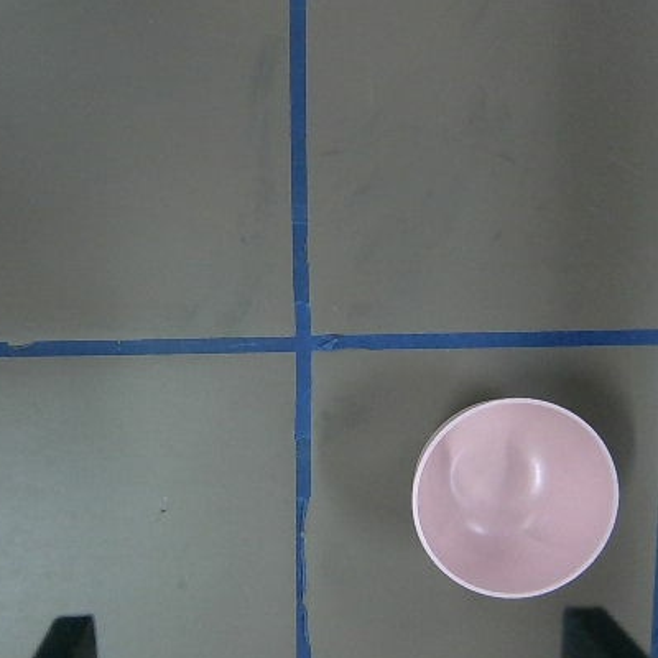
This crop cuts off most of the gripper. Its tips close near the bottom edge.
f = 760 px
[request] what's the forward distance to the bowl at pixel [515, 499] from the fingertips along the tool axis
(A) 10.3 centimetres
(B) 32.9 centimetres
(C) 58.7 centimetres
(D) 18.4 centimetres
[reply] (B)
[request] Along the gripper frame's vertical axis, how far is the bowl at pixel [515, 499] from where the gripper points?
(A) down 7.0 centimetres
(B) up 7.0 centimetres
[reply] (A)
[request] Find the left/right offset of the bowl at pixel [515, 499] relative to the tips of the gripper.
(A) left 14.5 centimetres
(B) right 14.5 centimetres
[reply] (B)
